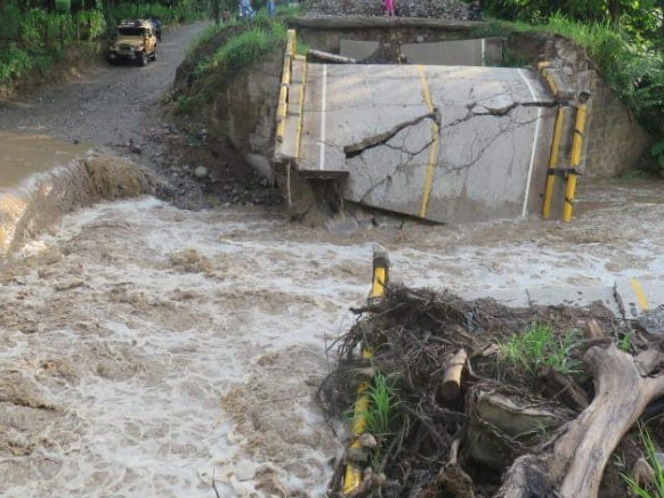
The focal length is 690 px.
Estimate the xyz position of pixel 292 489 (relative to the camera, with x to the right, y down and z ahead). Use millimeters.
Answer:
(-230, 1408, 4205)

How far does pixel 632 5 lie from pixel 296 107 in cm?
870

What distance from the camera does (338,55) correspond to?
1267 cm

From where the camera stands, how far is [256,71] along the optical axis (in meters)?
11.7

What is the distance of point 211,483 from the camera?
13.9 ft

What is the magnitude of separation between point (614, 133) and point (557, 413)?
10.4m

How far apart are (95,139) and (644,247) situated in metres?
9.40

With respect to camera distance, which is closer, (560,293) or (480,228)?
(560,293)

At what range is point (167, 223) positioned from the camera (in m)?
9.65

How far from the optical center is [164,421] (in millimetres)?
4935

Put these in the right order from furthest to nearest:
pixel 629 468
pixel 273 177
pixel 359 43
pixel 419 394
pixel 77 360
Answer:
pixel 359 43, pixel 273 177, pixel 77 360, pixel 419 394, pixel 629 468

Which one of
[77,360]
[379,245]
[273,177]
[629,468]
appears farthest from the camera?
[273,177]

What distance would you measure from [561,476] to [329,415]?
86.4 inches

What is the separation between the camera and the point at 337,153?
9004mm

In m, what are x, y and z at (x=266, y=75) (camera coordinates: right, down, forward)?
(-1.12, -2.97, 11.60)

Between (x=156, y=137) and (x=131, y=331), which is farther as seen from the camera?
(x=156, y=137)

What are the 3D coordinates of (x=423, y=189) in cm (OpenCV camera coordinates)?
(122, -80, 913)

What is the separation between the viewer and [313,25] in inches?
525

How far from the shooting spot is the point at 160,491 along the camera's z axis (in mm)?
4166

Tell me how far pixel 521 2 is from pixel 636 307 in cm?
1132

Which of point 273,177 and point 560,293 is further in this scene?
point 273,177

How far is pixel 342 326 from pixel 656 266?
3964mm

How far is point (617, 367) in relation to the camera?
359 centimetres
